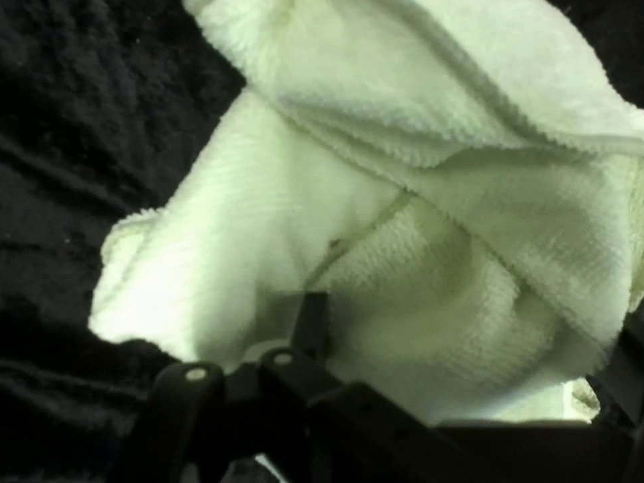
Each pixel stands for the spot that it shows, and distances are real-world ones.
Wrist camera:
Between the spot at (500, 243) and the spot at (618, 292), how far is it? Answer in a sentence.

It's about 3.2 cm.

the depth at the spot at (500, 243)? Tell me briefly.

About 13.1 cm.

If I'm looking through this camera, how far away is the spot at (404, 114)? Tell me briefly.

11.0 cm or so.

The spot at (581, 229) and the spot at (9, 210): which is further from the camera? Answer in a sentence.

The spot at (9, 210) is deeper.

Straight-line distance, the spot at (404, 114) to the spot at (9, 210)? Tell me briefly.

13.0 cm

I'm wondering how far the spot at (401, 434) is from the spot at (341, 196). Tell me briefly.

Looks like 7.5 cm.

